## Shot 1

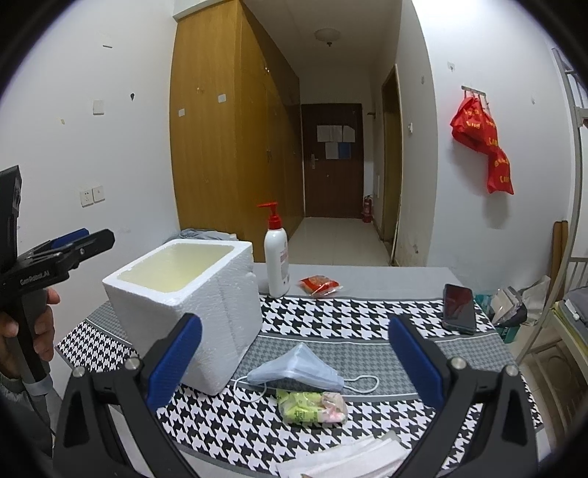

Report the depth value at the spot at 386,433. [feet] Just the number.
0.6
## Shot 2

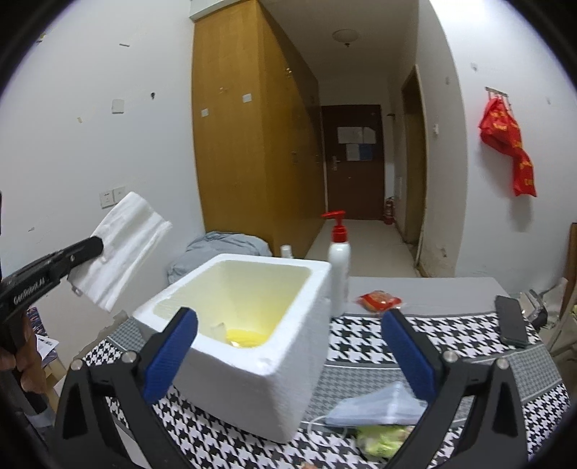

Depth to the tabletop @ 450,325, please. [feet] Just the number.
1.0
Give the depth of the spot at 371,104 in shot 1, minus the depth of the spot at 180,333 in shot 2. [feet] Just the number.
9.6
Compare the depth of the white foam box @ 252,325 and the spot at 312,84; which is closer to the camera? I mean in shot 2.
white foam box @ 252,325
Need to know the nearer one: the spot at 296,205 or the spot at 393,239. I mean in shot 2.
spot at 296,205
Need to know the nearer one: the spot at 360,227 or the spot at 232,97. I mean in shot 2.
spot at 232,97
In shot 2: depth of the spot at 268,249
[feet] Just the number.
5.0
